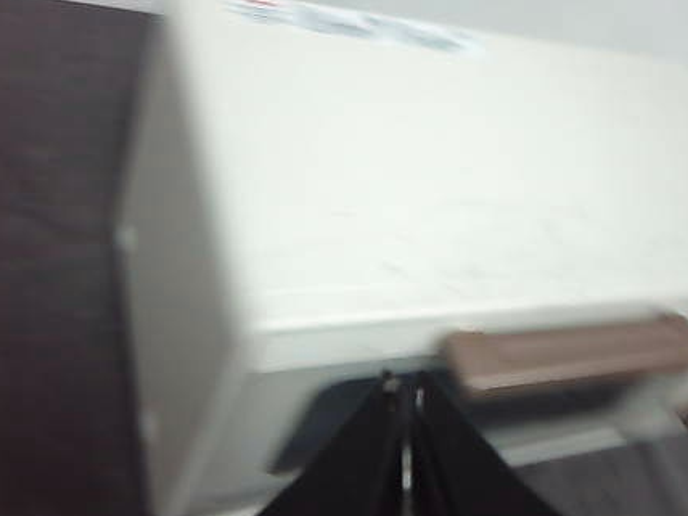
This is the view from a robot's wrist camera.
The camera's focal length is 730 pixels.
Question: Locate the oven and estimate the distance from the camera (cm).
Answer: <444, 221>, 30.8 cm

Question: Sideways adjustment for the handle at <576, 357>?
Answer: My estimate is 6.8 cm right.

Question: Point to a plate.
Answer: This image doesn't seem to have a plate in it.

